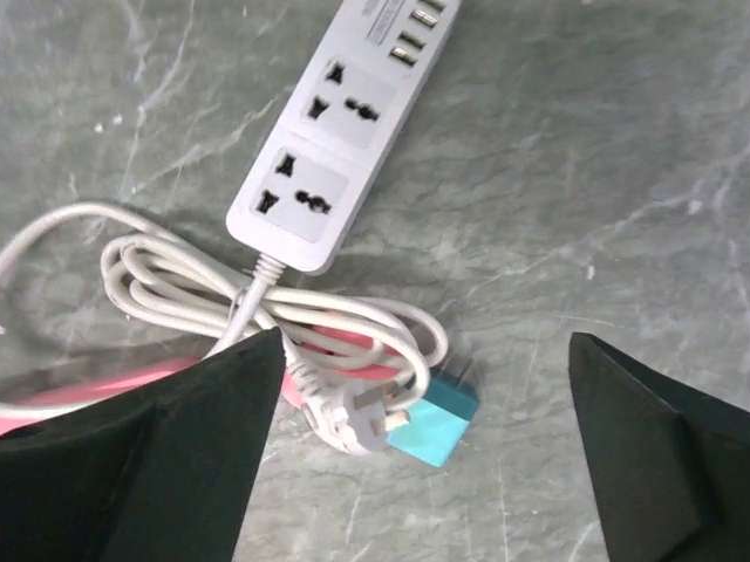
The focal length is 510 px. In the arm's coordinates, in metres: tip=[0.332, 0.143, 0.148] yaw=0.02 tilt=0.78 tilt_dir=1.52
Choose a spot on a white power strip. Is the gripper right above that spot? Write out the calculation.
White power strip: pixel (328, 145)
Where the gripper would land: (420, 287)
Gap right in the image: about -0.043 m
Gap up in the image: about 0.073 m
Image right, in the arm's axes = (cos(yaw), sin(yaw)) = (cos(0.02), sin(0.02)) = (1.000, 0.020)
Image up, in the arm's axes = (-sin(yaw), cos(yaw)) = (-0.020, 1.000)
Move = gap right * image right + gap up * image up = -0.043 * (1.000, 0.020) + 0.073 * (-0.020, 1.000) = (-0.044, 0.072) m
Target = tip + move = (0.332, 0.143) + (-0.044, 0.072) = (0.288, 0.215) m
Distance to move = sqrt((-0.044)^2 + 0.072^2) = 0.084 m
Lined up (within 0.02 m)? 0.084 >= 0.02, so no
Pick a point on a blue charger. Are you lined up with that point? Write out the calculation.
Blue charger: pixel (442, 412)
Where the gripper would land: (420, 287)
Gap right in the image: about 0.011 m
Gap up in the image: about -0.064 m
Image right, in the arm's axes = (cos(yaw), sin(yaw)) = (cos(0.02), sin(0.02)) = (1.000, 0.020)
Image up, in the arm's axes = (-sin(yaw), cos(yaw)) = (-0.020, 1.000)
Move = gap right * image right + gap up * image up = 0.011 * (1.000, 0.020) + (-0.064) * (-0.020, 1.000) = (0.012, -0.064) m
Target = tip + move = (0.332, 0.143) + (0.012, -0.064) = (0.344, 0.079) m
Distance to move = sqrt(0.012^2 + (-0.064)^2) = 0.065 m
Lined up (within 0.02 m)? 0.065 >= 0.02, so no
